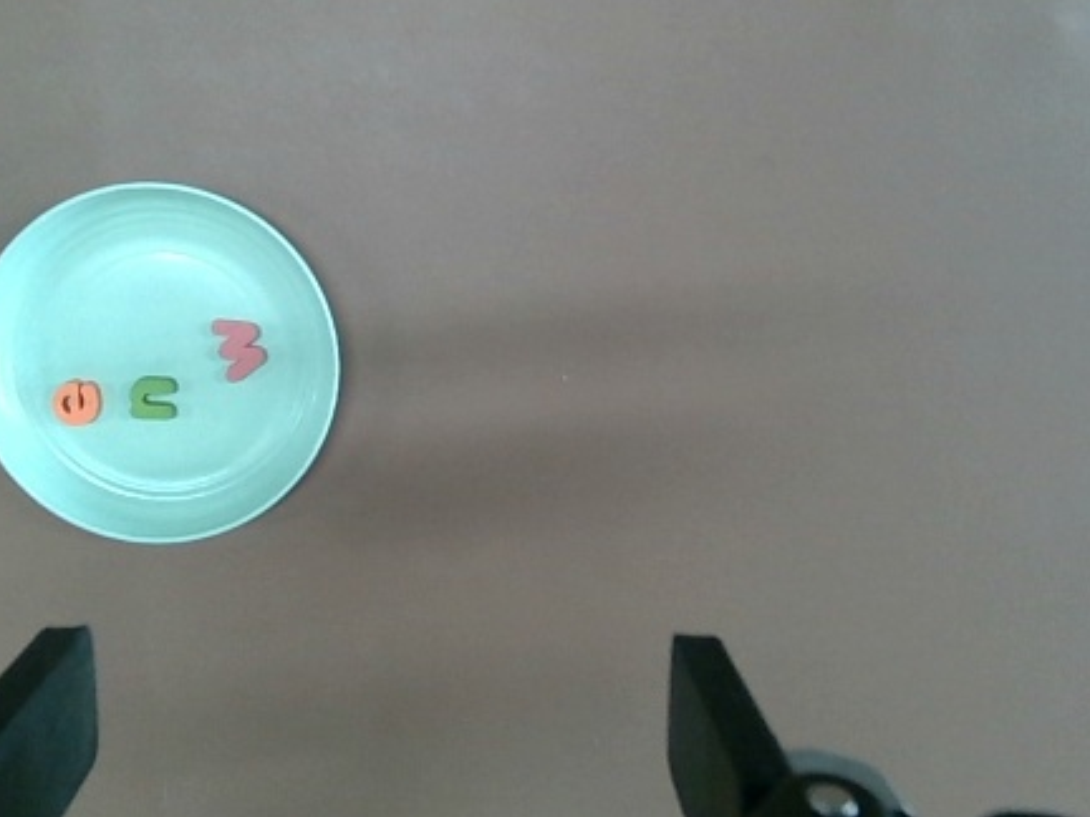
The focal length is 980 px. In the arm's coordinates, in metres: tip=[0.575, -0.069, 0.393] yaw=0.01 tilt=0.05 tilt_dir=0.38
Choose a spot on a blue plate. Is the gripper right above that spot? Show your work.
Blue plate: at (150, 334)
Spot straight below the gripper: (399, 336)
Gap right in the image ~ -0.139 m
Gap up in the image ~ 0.004 m
Image right, in the arm's axes = (cos(yaw), sin(yaw)) = (cos(0.01), sin(0.01)) = (1.000, 0.010)
Image up, in the arm's axes = (-sin(yaw), cos(yaw)) = (-0.010, 1.000)
Move = gap right * image right + gap up * image up = -0.139 * (1.000, 0.010) + 0.004 * (-0.010, 1.000) = (-0.139, 0.003) m
Target = tip + move = (0.575, -0.069) + (-0.139, 0.003) = (0.436, -0.066) m
Distance to move = sqrt((-0.139)**2 + 0.003**2) = 0.139 m
Lined up (within 0.02 m)? 0.139 >= 0.02, so no
